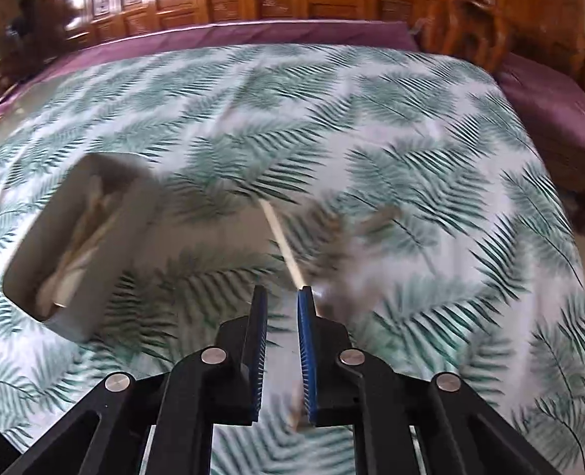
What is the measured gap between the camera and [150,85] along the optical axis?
521 millimetres

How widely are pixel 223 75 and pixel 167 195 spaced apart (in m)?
0.300

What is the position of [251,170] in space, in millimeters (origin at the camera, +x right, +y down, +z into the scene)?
(-47, -78, 355)

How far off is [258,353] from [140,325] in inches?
8.58

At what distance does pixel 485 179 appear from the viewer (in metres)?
0.332

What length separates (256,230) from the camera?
307mm

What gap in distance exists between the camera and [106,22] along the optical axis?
3.638 ft

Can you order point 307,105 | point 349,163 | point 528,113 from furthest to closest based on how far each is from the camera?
point 528,113 > point 307,105 > point 349,163

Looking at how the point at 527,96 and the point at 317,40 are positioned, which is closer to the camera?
the point at 527,96

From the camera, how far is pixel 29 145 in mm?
458

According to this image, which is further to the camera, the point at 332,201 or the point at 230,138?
the point at 230,138

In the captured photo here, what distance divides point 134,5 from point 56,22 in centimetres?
65.4

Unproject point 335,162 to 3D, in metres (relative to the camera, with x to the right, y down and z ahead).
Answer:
(0.051, -0.088, 0.356)

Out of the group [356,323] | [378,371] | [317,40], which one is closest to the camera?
[378,371]

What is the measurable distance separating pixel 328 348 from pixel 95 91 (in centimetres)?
74.5

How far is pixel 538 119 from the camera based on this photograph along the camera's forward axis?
59.1 cm

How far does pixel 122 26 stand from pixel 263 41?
90.2 centimetres

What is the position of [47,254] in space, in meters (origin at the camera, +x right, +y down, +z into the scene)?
(-0.288, 0.024, 0.284)

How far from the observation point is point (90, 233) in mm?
313

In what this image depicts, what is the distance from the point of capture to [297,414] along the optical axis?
8.21 inches

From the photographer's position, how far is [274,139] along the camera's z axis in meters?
0.387

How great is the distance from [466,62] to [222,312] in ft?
2.273
